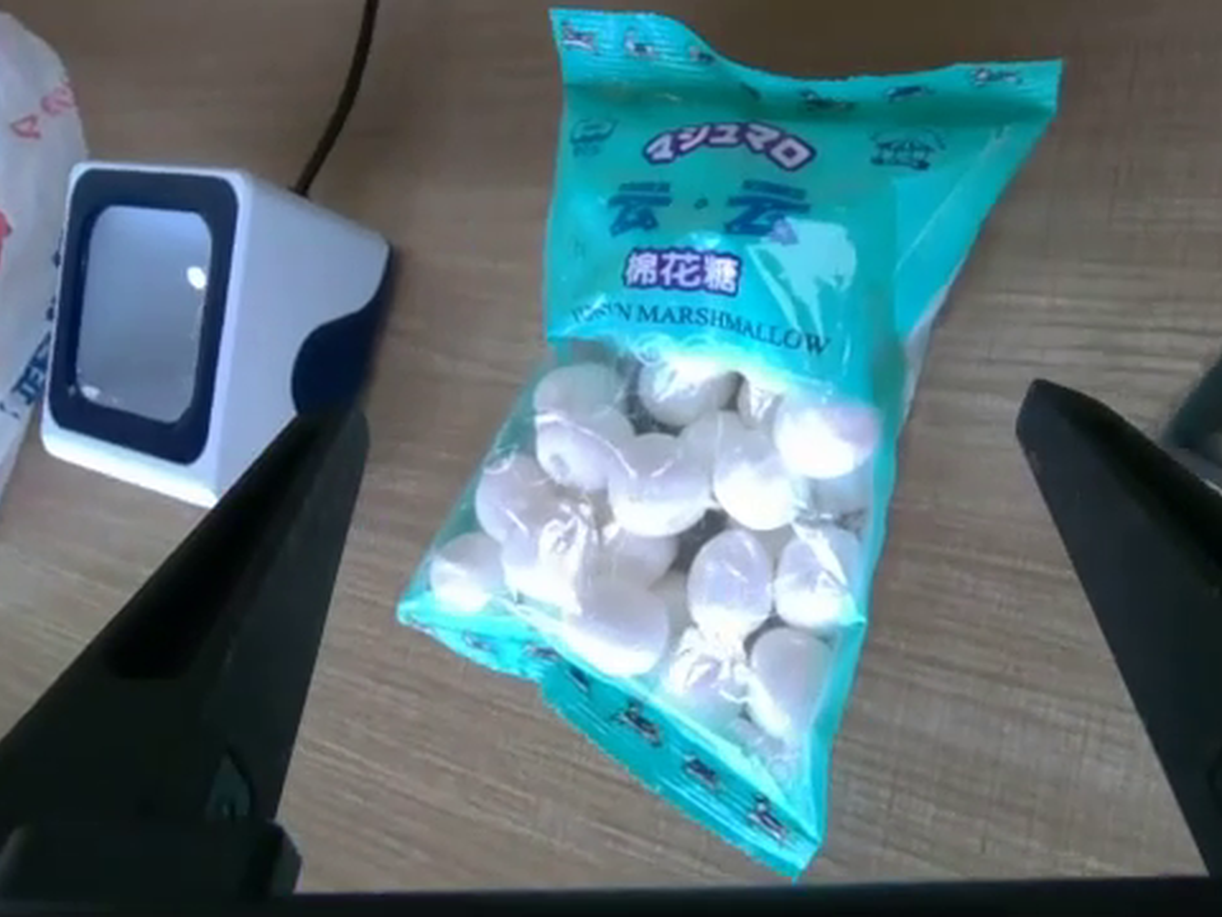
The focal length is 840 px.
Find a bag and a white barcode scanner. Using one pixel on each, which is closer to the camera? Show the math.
Bag: at (655, 556), depth ≈ 21.2 cm
White barcode scanner: at (217, 278), depth ≈ 25.3 cm
Depths: 21.2 < 25.3
Closer to the camera: bag
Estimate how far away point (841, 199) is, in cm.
19.1
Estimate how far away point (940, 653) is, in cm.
21.6
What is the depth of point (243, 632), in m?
0.079
